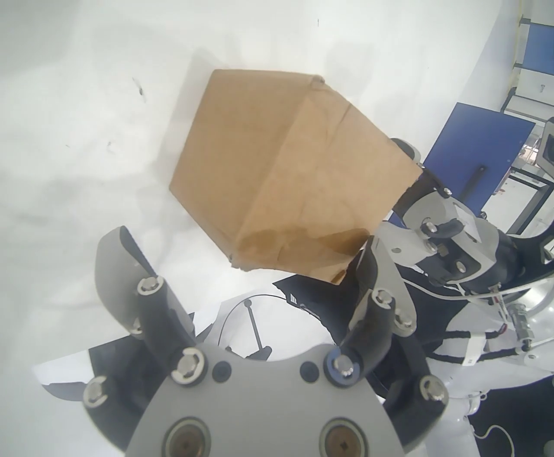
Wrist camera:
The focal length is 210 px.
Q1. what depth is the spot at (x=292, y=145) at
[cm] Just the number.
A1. 7.7

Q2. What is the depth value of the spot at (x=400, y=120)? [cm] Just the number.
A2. 28.5

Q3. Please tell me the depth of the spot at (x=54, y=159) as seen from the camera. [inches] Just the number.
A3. 3.7

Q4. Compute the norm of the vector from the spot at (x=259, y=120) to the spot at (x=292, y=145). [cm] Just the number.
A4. 2.4

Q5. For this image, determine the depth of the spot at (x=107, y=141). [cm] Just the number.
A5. 10.3

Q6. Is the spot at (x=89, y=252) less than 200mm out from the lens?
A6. yes

